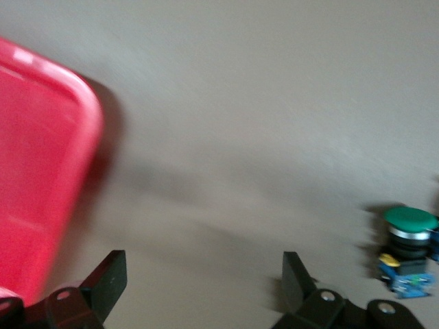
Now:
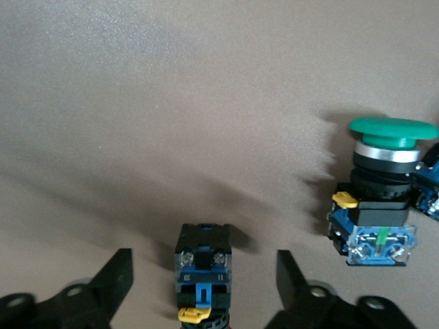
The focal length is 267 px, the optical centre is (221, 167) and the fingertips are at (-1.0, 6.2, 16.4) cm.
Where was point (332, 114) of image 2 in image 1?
[370, 207]
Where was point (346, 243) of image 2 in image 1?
[392, 284]
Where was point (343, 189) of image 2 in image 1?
[385, 252]
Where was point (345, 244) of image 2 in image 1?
[390, 284]
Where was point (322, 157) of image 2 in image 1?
[367, 232]
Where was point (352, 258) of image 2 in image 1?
[399, 294]
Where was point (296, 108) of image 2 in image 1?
[346, 205]
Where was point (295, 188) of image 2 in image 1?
[352, 250]
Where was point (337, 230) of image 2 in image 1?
[383, 275]
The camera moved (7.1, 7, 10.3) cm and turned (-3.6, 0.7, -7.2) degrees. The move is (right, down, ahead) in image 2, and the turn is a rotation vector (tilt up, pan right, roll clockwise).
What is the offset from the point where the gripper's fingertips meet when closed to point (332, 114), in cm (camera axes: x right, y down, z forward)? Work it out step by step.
Match in image 1: (370, 207)
Lens distortion: small
With the camera's turn undone = (370, 207) rotated by (3.6, -0.7, 7.2) degrees = (359, 208)
Shift in y = 208 − 114 = 94 px
Pixels from centre = 208 − 167 = 41 px
Depth = (focal length × move down − pixels from centre × move ahead) ÷ shift = (267 × 7 − 41 × 10.3) ÷ 94 = (1869 − 422.3) ÷ 94 = 1446.7 ÷ 94 = 15.4 cm
Right of the camera = (x − centre x) × depth ÷ focal length = (332 − 221) × 15.4 ÷ 267 = 6.4 cm
Down from the camera = (y − centre y) × depth ÷ focal length = (114 − 167) × 15.4 ÷ 267 = -3.1 cm
From the fingertips = (right, down, depth) − fingertips = (6.4, -3.1, 15.4) − (-1.0, 6.2, 16.4) = (7.4, -9.3, -1.0) cm
Would closing now pinch that exact spot? no
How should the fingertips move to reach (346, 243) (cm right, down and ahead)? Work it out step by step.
Match in image 1: (392, 284)
Lens distortion: too large to triangulate
Depth by eye ≈ 14.7 cm
Right of the camera = (x − centre x) × depth ÷ focal length = (346 − 221) × 14.7 ÷ 267 = 6.9 cm
Down from the camera = (y − centre y) × depth ÷ focal length = (243 − 167) × 14.7 ÷ 267 = 4.2 cm
From the fingertips = (right, down, depth) − fingertips = (6.9, 4.2, 14.7) − (-1.0, 6.2, 16.4) = (7.9, -2.0, -1.7) cm
Would closing now pinch that exact spot? no
